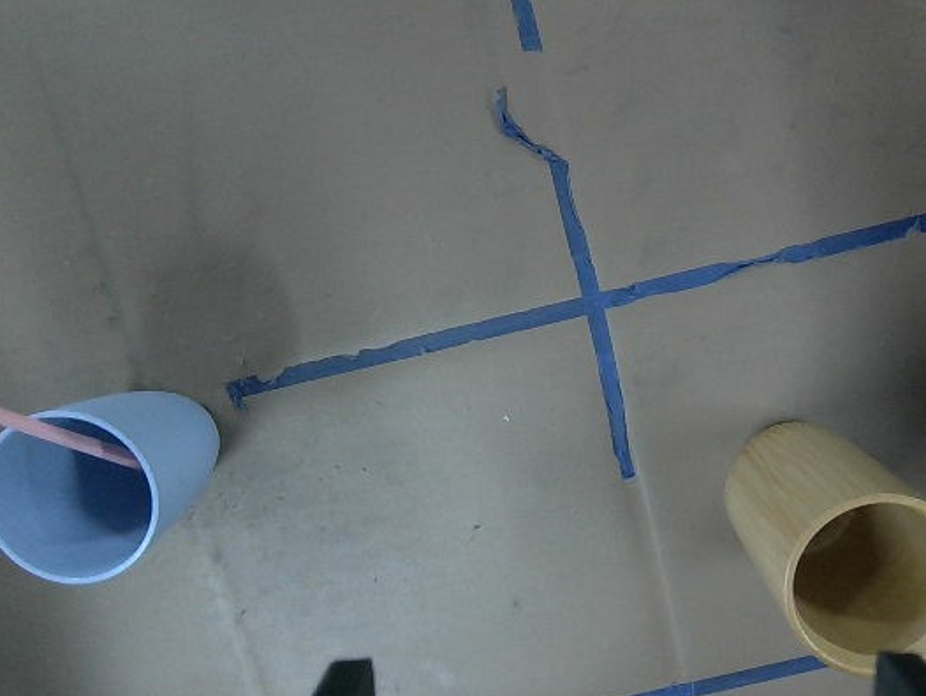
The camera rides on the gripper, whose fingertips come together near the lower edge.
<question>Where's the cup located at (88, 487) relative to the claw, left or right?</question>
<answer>left</answer>
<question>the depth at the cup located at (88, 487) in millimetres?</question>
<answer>407 mm</answer>
